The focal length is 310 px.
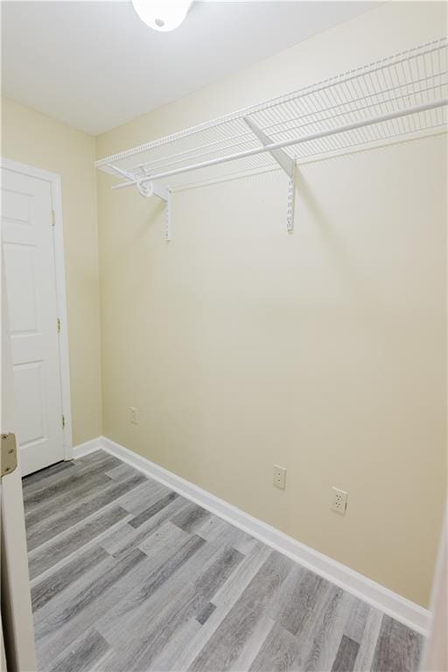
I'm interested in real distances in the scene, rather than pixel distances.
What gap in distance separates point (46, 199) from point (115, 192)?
47 cm

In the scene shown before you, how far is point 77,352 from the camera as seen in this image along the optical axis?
2.50 meters

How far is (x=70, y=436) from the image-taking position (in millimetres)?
2496

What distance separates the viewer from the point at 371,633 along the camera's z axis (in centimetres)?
129

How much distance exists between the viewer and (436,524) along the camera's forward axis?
1265 millimetres

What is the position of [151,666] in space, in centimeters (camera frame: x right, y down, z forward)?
(-27, 122, 116)

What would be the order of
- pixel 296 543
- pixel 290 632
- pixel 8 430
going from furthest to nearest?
pixel 296 543 → pixel 290 632 → pixel 8 430

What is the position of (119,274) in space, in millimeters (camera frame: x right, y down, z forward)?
(-801, -473, 2391)

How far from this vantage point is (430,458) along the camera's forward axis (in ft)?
4.14

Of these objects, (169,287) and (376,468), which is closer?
(376,468)

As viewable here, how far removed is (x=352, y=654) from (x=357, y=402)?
964mm

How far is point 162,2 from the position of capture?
114 cm

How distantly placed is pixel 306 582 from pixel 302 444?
0.64m

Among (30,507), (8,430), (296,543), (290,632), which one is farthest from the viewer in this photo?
(30,507)

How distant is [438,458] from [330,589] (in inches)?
32.5

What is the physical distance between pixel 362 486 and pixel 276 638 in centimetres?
70

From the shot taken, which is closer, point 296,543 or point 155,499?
point 296,543

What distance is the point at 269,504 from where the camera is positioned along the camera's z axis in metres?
1.74

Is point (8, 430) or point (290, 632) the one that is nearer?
point (8, 430)

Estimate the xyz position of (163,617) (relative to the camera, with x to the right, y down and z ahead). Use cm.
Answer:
(-26, 120, 133)

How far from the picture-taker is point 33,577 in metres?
1.49

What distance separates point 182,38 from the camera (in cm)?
144

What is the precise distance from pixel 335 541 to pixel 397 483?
458 mm
